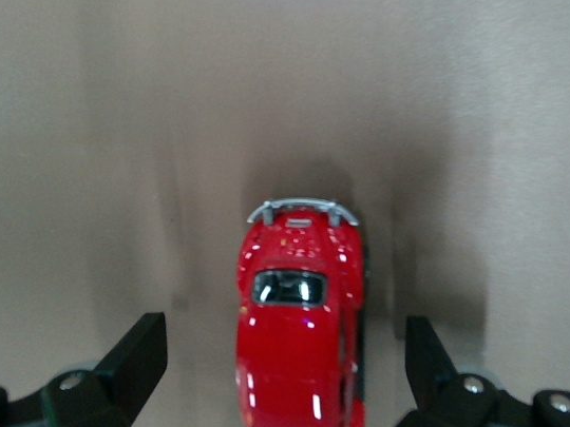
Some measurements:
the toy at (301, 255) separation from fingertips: 52 mm.
